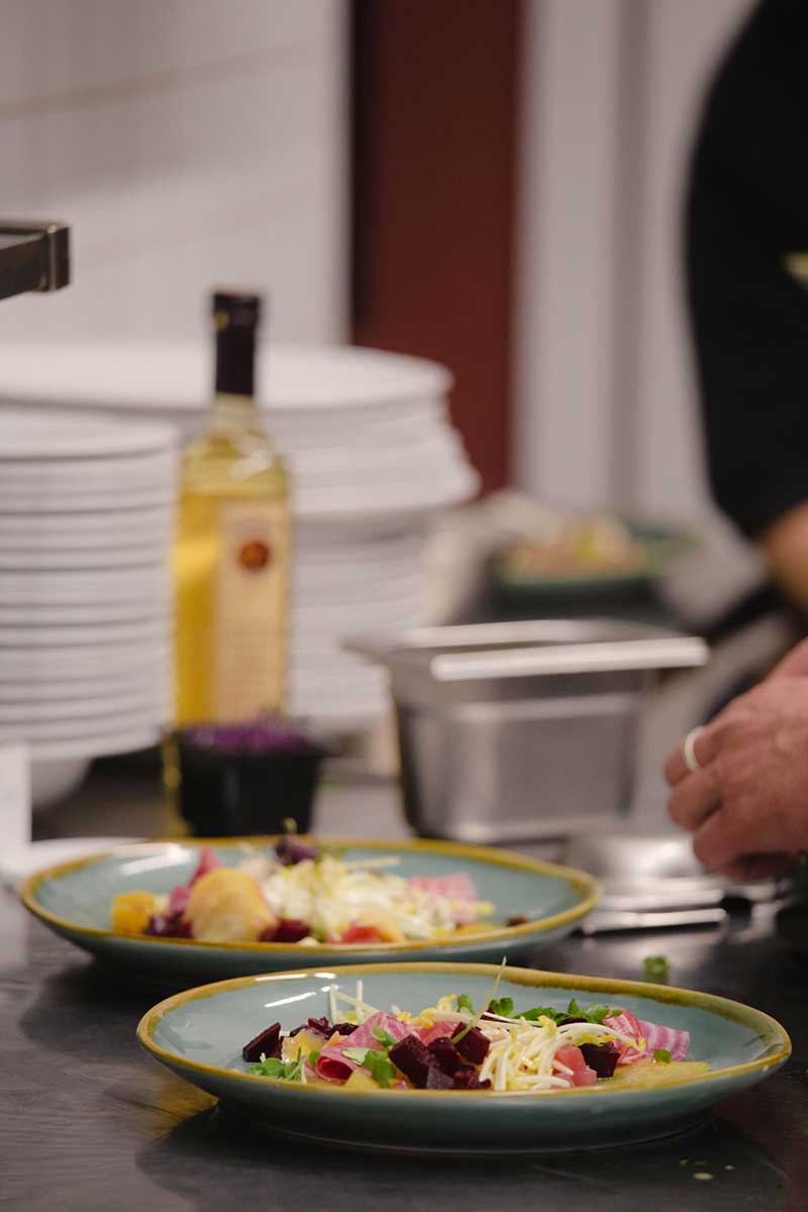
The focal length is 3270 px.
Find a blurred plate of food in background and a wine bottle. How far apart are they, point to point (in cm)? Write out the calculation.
Blurred plate of food in background: at (260, 927), depth: about 155.5 cm
Wine bottle: at (232, 541), depth: about 197.3 cm
Difference in the image plane: about 19.5 cm
Depth difference = 197.3 - 155.5 = 41.8 cm
Total distance = sqrt(difference in the image plane^2 + depth difference^2) = sqrt(19.5^2 + 41.8^2) = 46.1 cm
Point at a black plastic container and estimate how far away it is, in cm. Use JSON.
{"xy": [244, 777], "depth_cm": 185.7}
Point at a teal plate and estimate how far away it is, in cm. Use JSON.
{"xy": [457, 1117], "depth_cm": 131.9}
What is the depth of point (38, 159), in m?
2.856
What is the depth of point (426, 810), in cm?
183.8
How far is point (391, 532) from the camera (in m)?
2.232
